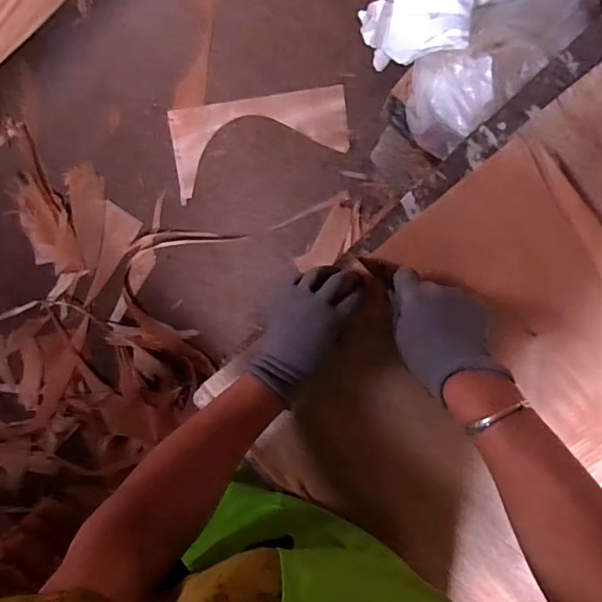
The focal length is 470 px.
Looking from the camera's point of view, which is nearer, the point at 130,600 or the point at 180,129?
the point at 130,600

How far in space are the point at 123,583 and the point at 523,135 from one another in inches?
21.40

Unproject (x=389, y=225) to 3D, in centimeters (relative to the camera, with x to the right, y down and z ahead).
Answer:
(9.3, -7.8, 51.2)

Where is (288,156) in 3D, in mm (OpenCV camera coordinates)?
(-36, -375, 1277)

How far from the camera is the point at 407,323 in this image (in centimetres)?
45.1

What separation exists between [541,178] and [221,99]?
0.959 metres

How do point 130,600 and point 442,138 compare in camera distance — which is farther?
point 442,138

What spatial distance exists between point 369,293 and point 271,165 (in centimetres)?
86.5

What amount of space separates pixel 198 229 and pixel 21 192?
479mm

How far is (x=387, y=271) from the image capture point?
1.614 feet

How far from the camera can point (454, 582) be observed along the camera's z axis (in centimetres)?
51.7

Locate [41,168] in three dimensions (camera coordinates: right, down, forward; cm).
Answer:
(-68.8, -34.6, 124.6)

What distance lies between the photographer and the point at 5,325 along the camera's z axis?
1.278m

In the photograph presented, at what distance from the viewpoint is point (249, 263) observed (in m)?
1.306

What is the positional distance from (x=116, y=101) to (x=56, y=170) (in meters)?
0.241

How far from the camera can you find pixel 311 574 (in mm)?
280

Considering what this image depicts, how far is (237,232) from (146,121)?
36.9 centimetres

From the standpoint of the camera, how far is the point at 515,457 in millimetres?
357

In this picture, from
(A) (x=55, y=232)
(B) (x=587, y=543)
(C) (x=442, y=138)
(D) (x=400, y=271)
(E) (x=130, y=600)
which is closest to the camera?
(E) (x=130, y=600)

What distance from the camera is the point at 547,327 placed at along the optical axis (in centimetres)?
50.7

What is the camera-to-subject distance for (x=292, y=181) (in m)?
1.296

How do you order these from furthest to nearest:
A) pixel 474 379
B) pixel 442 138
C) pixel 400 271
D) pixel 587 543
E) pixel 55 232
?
pixel 55 232 > pixel 442 138 > pixel 400 271 > pixel 474 379 > pixel 587 543

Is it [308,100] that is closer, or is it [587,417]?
[587,417]
